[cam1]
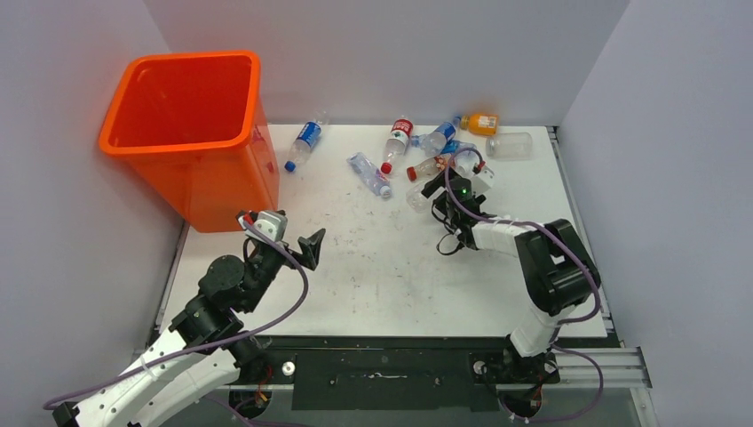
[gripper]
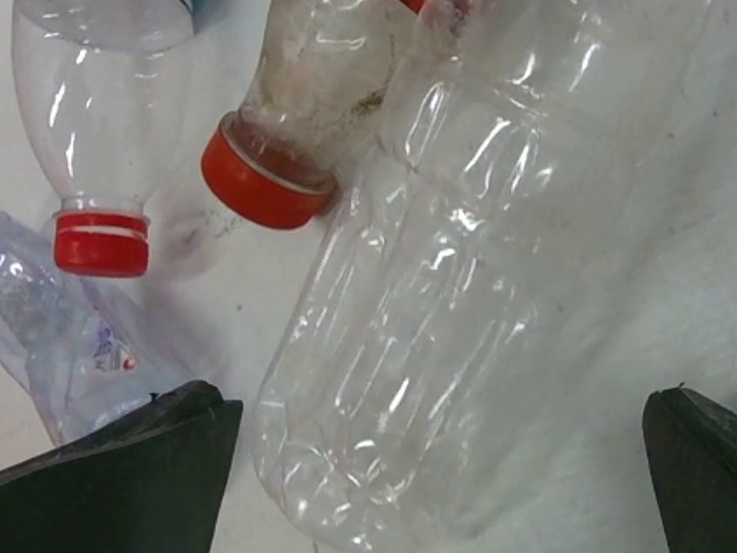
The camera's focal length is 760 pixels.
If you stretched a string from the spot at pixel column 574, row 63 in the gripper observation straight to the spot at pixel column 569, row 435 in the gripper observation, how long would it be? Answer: The 3D distance between the spot at pixel column 574, row 63 in the gripper observation and the spot at pixel column 569, row 435 in the gripper observation comes to 0.097 m.
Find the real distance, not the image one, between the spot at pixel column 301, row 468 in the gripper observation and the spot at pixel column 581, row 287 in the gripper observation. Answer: The estimated distance from the spot at pixel column 581, row 287 in the gripper observation to the spot at pixel column 301, row 468 in the gripper observation is 0.116 m.
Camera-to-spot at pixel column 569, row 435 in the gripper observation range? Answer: Seen from the camera, the spot at pixel column 569, row 435 in the gripper observation lies at a depth of 0.195 m.
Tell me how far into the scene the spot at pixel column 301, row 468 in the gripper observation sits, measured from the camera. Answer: The depth of the spot at pixel column 301, row 468 in the gripper observation is 0.256 m.
